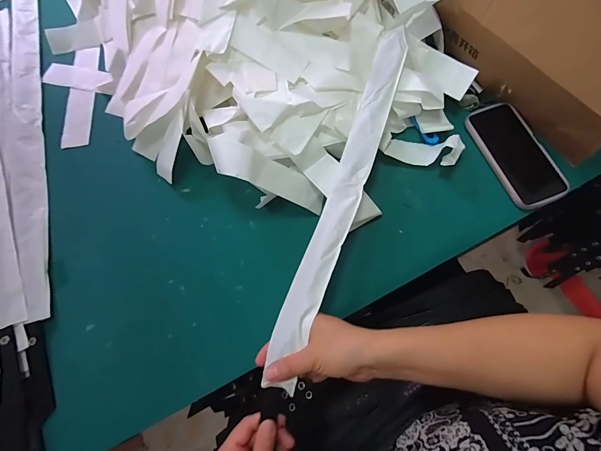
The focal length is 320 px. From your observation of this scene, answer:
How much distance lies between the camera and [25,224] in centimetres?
50.6

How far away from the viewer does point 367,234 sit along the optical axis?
0.448 metres

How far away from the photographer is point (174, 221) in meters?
0.492

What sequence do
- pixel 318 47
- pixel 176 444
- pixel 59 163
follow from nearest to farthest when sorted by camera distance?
pixel 318 47, pixel 59 163, pixel 176 444

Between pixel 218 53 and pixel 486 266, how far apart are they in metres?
1.114

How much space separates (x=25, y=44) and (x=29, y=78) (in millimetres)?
101

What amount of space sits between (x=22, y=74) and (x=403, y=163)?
2.289ft

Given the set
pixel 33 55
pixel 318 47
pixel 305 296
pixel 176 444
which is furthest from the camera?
pixel 176 444

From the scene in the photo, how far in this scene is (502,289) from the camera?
1.724 feet

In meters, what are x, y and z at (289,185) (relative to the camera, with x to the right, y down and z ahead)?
(-0.013, -0.055, 0.444)

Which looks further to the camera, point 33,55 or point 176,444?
point 176,444

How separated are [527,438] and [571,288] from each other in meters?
1.023

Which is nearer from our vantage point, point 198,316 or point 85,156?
point 198,316

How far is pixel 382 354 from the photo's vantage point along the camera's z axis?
31.0cm

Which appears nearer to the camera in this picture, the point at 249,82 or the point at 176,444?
the point at 249,82

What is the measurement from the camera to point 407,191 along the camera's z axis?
0.459 m

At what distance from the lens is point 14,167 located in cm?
54.3

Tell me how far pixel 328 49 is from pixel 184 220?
329 millimetres

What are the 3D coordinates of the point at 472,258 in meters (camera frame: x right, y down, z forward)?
(0.645, 0.123, 1.164)

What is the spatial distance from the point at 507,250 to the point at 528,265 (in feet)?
0.271

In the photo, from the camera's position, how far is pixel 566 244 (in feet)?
2.495

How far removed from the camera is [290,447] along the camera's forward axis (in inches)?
14.09

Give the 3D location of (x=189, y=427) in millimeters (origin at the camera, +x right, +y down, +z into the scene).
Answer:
(-346, 638, 1076)
